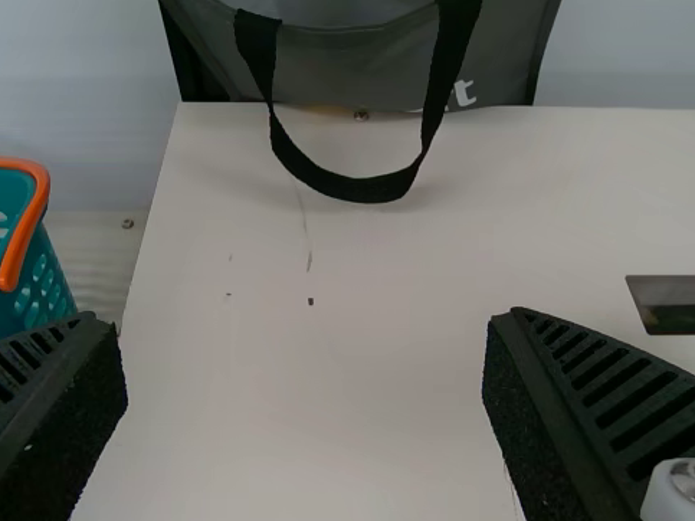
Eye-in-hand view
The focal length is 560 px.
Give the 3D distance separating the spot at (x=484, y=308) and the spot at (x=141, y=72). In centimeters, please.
It comes to 53.6 centimeters.

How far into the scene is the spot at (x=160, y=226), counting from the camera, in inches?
Somewhere near 17.0 inches.

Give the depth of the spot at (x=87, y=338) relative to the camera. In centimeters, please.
The depth is 10.7 centimeters.

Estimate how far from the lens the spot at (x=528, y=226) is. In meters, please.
It's about 0.445 meters away.

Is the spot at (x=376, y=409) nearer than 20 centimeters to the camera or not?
no

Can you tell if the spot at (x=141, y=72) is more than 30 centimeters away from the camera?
yes

